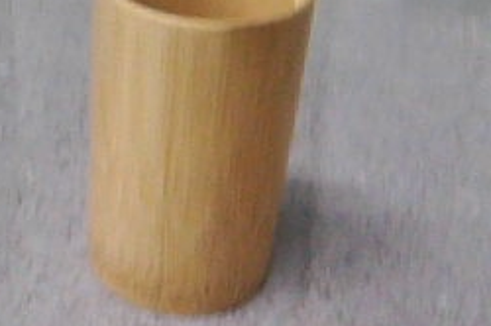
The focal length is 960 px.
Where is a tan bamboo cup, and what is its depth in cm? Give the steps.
Pixel: (217, 185)
Edge pixels: (92, 120), (292, 126)
Apparent size = sqrt((292 - 92)**2 + (126 - 120)**2) = 200 px
Physical size ~ 7.4 cm
Depth = focal length * physical size / apparent size = 960 * 7.4 / 200 = 35.5 cm
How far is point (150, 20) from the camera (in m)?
0.32
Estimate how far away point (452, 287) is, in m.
0.43
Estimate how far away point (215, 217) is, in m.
0.36
